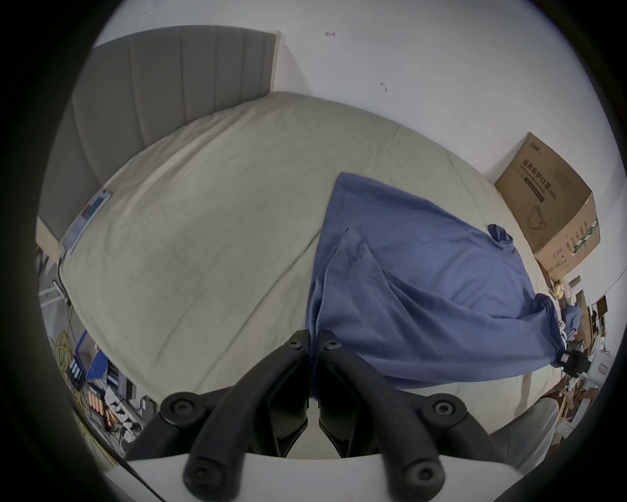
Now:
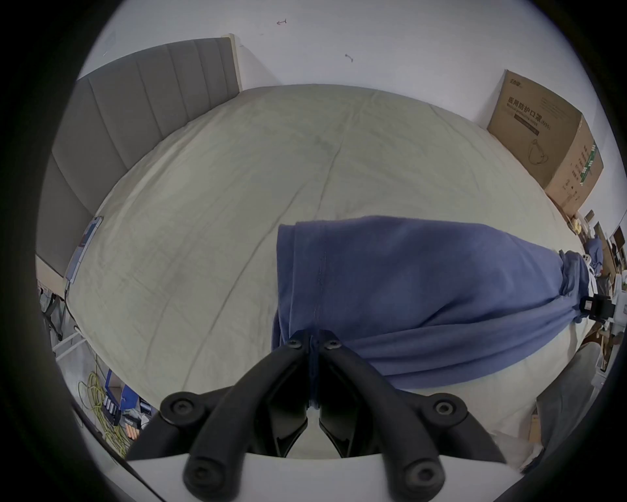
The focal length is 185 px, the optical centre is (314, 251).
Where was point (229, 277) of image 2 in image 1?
[249, 304]
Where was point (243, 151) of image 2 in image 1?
[270, 170]
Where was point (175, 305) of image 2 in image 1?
[192, 318]
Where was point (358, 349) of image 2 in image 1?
hidden
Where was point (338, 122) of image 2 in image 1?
[362, 159]
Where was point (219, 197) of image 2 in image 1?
[243, 217]
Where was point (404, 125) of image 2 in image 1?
[420, 175]
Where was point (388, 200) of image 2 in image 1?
[393, 258]
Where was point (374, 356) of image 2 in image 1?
hidden
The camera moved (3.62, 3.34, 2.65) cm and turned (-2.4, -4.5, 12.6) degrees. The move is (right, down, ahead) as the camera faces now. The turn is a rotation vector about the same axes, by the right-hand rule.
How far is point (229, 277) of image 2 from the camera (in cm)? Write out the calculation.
In image 1: (249, 304)
Lens distortion: small
Without the rotation = (249, 304) rotated by (2.4, 4.5, -12.6) degrees = (277, 306)
Parallax in x = 277 − 229 = 48 px
Pixels from centre = 277 − 314 = -37 px
Depth = (focal length × move right − pixels from centre × move ahead) ÷ parallax = (185 × 3.62 − (-37) × 2.65) ÷ 48 = (669.7 − (-98.05)) ÷ 48 = 767.75 ÷ 48 = 16.0 cm
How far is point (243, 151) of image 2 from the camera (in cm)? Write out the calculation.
In image 1: (270, 170)
Lens distortion: too large to triangulate
Estimated depth ≈ 26.7 cm
